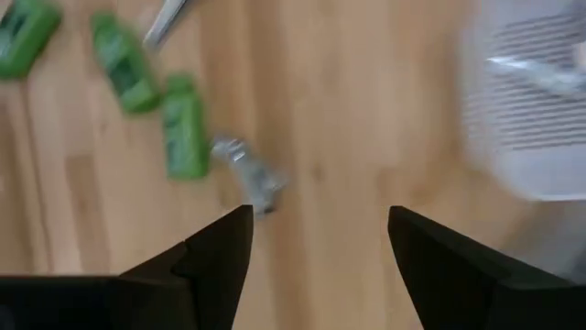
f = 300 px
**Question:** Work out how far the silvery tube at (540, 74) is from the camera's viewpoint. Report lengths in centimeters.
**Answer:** Approximately 24.0 centimeters.

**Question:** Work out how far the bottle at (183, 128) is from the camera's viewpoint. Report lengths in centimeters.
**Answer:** Approximately 27.4 centimeters.

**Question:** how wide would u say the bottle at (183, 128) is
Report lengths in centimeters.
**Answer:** roughly 3.8 centimeters

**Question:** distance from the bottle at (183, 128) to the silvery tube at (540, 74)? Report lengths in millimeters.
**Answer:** 308 millimeters or so.

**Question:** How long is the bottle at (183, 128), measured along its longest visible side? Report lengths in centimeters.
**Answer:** That's around 10.3 centimeters.

